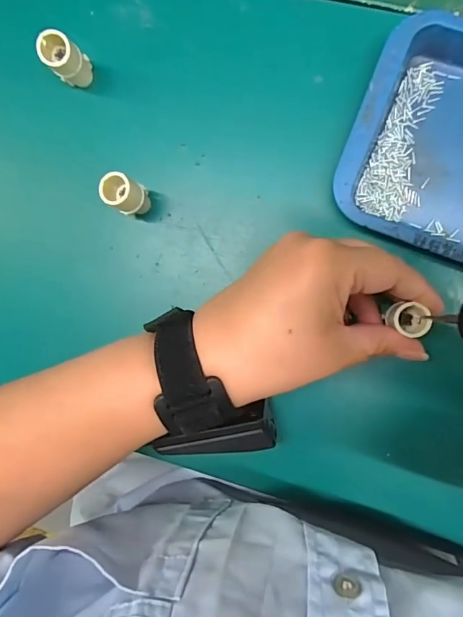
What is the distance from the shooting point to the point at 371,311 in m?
0.252

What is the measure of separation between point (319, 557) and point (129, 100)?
284 millimetres

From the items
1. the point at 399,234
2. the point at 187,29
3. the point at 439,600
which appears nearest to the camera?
the point at 439,600

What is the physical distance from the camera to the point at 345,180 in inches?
9.55

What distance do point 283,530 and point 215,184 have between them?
0.200 metres

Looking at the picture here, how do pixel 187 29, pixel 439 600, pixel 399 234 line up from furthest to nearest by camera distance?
pixel 187 29 → pixel 399 234 → pixel 439 600

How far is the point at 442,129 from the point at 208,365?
0.195 meters

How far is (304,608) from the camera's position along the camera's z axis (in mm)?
167

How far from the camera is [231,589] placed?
17.1 centimetres

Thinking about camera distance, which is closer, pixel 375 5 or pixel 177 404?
pixel 177 404

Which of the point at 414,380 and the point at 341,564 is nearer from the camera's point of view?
the point at 341,564

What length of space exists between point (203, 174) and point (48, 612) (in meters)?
0.248

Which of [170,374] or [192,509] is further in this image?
[192,509]

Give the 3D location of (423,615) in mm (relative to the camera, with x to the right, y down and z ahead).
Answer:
(78, 124, 174)

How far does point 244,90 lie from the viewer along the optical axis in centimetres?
27.0

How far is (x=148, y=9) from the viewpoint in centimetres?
27.3

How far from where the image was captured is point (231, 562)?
185 mm

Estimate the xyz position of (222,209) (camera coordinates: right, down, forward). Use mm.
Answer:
(-6, -63, 274)

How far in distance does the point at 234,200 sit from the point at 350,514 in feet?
0.752

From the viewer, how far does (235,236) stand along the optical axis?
273 millimetres

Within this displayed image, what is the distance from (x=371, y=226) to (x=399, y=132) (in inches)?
2.50

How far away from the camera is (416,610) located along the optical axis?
0.176m

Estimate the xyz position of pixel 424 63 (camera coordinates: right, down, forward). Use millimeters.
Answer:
(113, -144, 253)
